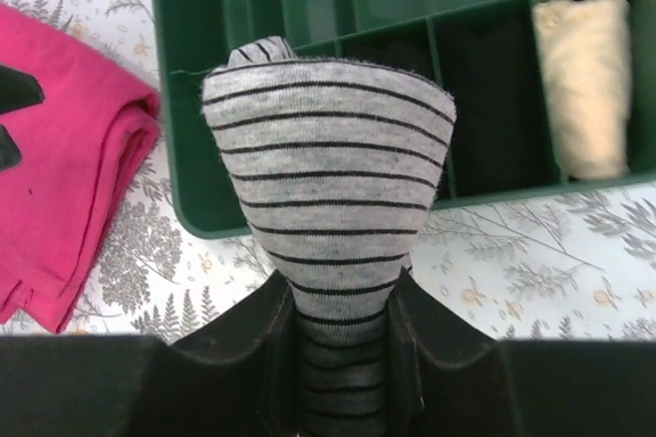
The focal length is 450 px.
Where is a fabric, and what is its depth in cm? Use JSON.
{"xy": [85, 140], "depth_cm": 37.6}
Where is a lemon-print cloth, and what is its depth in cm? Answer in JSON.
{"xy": [609, 264], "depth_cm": 30.2}
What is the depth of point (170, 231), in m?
0.400
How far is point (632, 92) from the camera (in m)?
0.260
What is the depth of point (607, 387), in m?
0.032
